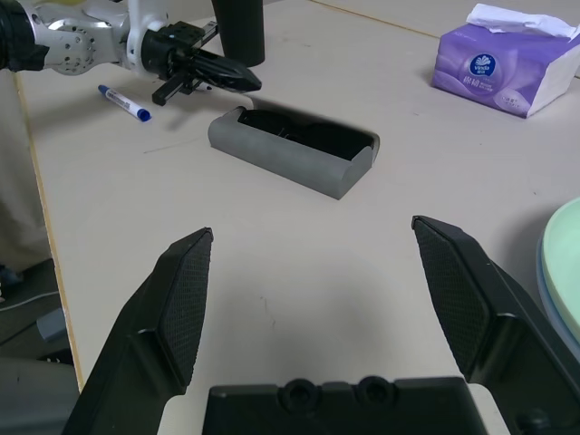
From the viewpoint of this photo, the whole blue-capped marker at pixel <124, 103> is 44 centimeters away.
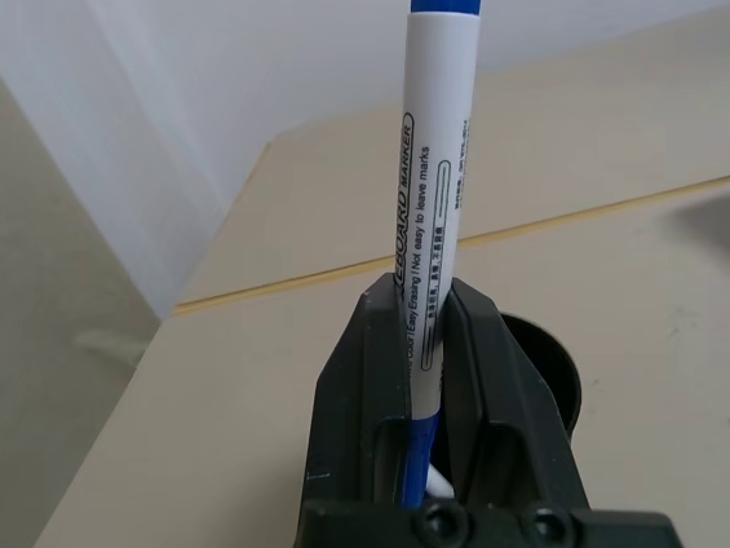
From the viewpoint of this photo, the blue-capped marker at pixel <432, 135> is 10 centimeters away.
